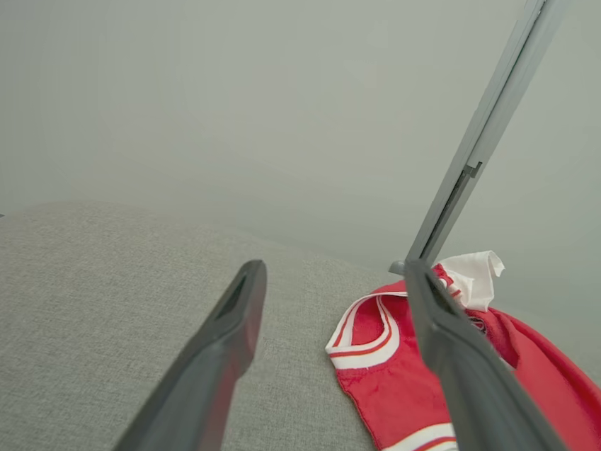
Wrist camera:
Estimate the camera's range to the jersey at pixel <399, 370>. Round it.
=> approx. 26 centimeters
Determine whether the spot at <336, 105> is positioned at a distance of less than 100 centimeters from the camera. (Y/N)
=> Y
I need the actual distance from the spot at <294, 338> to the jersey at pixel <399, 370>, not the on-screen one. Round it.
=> approx. 9 centimeters
